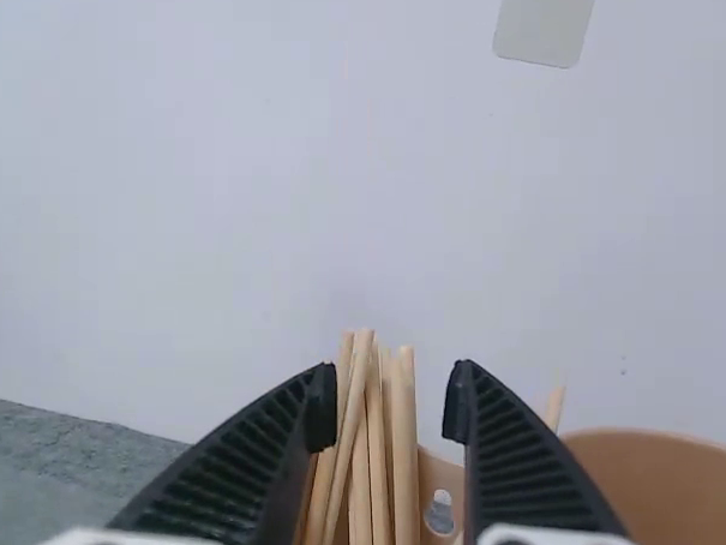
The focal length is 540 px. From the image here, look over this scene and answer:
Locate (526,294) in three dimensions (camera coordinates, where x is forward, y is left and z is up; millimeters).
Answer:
(383, -117, -16)

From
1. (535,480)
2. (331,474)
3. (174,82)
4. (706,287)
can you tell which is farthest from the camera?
(174,82)

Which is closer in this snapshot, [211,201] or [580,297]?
[580,297]

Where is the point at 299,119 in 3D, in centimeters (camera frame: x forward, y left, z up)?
(39.6, 4.6, 11.1)

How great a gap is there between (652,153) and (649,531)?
26.8cm

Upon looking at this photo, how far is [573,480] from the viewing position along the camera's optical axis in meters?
0.086

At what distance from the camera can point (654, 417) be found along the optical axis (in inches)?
14.94

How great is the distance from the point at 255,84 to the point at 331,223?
0.115 m

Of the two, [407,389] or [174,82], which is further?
[174,82]

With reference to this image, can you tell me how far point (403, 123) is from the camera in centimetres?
37.9

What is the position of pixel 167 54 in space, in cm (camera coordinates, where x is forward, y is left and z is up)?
(40.7, 14.4, 16.1)

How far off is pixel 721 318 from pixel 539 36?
22.3cm

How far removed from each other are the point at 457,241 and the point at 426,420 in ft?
0.469

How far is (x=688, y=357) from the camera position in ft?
1.201

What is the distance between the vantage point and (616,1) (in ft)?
1.089

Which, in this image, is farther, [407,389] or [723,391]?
[723,391]

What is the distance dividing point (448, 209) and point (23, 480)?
0.355m

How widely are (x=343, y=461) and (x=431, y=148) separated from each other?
0.843ft

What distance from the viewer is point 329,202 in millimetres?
404

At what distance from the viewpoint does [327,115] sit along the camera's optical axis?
39.0cm

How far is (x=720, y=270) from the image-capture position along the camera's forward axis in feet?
1.151

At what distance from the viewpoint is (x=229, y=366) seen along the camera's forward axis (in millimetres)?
452

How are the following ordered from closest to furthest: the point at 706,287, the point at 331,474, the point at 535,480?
the point at 535,480 < the point at 331,474 < the point at 706,287
